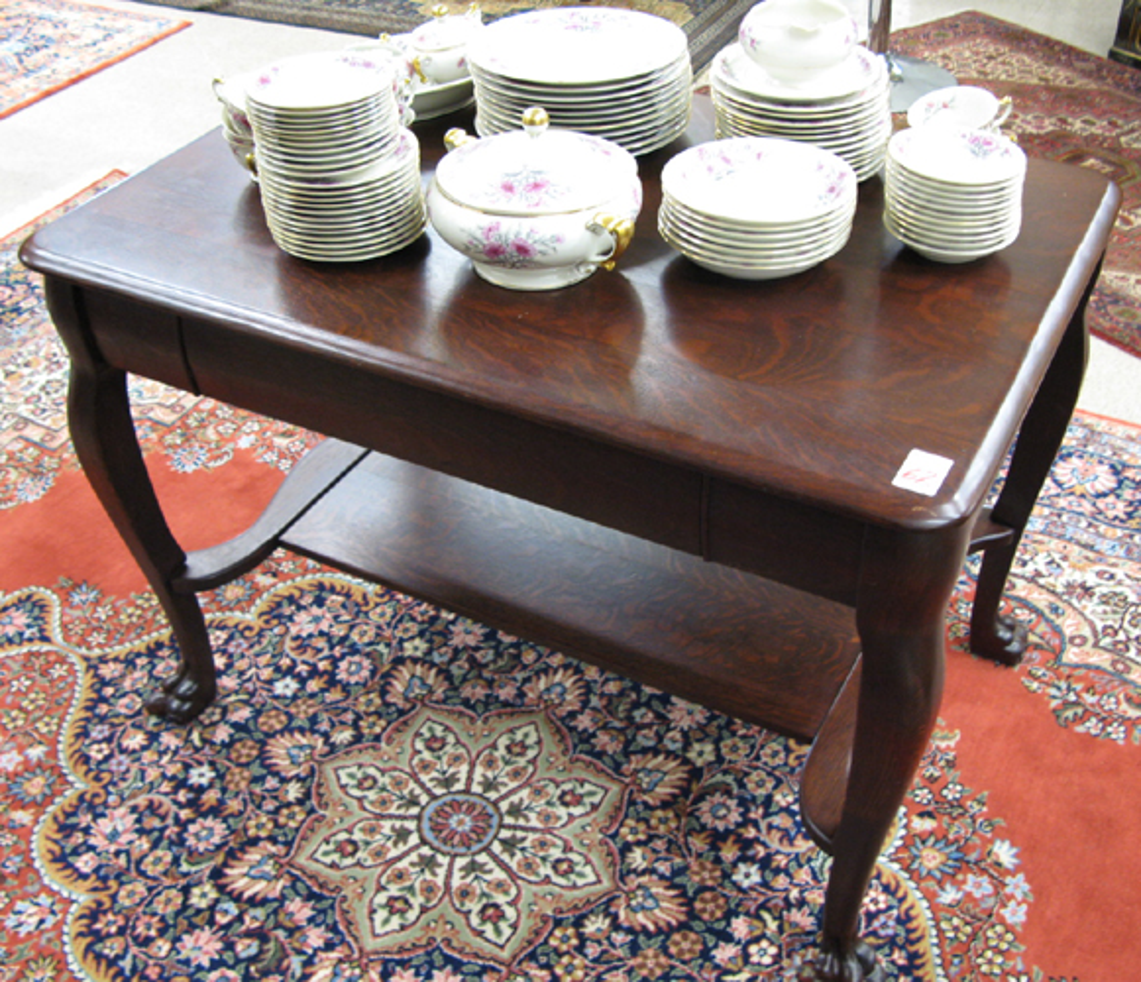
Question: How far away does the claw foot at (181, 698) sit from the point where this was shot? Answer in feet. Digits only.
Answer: 6.8

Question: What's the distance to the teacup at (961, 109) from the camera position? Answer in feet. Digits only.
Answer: 5.9

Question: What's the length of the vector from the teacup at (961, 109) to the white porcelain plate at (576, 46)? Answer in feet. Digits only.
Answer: 1.4

